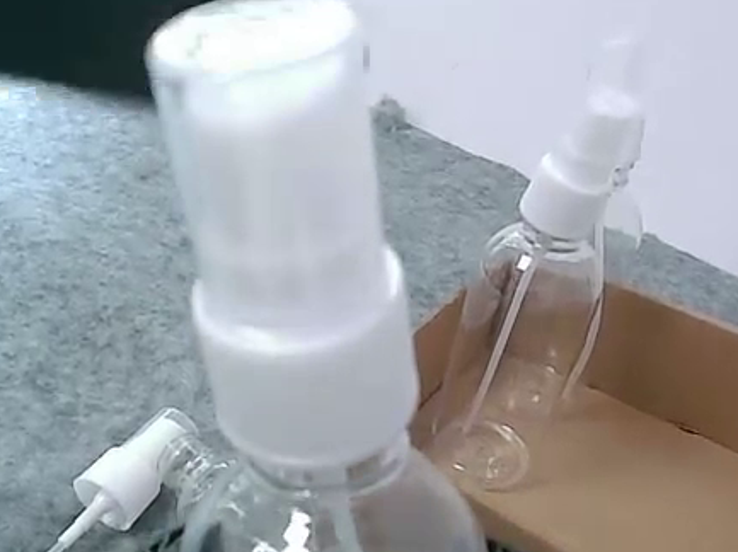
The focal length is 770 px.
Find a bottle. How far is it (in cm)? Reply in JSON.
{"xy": [527, 327], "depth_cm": 26.2}
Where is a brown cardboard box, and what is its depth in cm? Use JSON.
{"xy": [697, 505], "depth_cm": 28.9}
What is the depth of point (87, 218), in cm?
39.3
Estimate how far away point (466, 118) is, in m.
0.52
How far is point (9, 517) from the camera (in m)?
0.25
